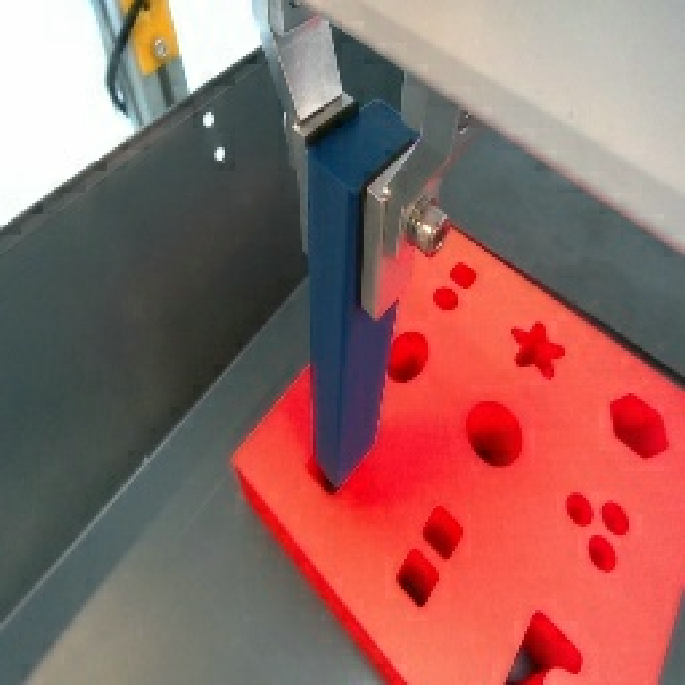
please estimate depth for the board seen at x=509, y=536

~24 centimeters.

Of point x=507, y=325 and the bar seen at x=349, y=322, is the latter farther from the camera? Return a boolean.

False

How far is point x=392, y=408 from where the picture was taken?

~28 centimeters.

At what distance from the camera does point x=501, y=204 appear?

~40 centimeters.

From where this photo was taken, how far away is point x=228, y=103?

~29 centimeters.

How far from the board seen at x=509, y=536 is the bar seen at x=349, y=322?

~16 centimeters.

